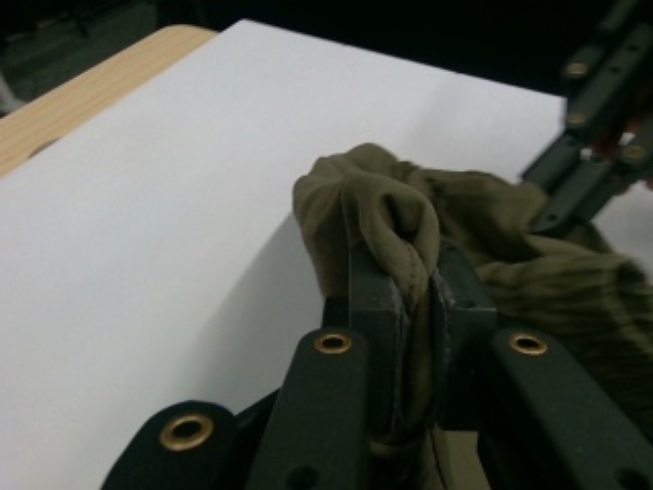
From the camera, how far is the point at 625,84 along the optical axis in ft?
0.532

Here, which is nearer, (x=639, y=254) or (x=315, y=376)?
(x=315, y=376)

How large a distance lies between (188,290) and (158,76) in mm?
255

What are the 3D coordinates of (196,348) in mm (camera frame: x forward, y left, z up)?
(237, 67, -54)

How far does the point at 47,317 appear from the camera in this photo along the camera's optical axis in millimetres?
251

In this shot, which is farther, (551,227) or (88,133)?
(88,133)

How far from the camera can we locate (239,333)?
243 mm

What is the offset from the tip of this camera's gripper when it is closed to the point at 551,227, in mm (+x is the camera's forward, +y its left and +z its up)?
(40, -61, 13)

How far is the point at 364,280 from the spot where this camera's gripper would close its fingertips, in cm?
2.5

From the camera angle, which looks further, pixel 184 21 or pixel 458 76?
pixel 184 21

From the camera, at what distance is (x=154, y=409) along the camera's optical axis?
216 millimetres

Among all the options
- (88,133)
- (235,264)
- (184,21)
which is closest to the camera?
(235,264)

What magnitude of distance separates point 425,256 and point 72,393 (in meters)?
0.205

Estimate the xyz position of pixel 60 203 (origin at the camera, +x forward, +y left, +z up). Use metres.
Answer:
(0.310, 0.178, 0.028)

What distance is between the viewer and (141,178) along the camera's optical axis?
326 mm

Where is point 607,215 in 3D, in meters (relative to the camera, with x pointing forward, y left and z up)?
(0.302, -0.202, 0.021)

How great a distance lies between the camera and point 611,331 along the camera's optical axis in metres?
0.096

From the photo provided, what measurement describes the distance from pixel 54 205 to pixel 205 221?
0.103 meters

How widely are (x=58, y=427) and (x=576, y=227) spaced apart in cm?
24.2

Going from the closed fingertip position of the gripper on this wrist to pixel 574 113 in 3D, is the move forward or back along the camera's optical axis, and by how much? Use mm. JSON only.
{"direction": "forward", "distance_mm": 53}

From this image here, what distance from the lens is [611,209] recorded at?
30.7 cm

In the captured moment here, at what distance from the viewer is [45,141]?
389 millimetres

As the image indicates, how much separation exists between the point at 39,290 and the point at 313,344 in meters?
0.249

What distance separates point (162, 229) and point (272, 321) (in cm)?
10.3

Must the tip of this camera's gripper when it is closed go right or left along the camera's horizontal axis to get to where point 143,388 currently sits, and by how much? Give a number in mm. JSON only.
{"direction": "left", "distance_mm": 108}

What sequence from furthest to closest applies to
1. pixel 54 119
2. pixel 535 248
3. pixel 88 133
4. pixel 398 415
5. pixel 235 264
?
pixel 54 119 → pixel 88 133 → pixel 235 264 → pixel 535 248 → pixel 398 415

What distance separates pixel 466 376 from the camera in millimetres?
78
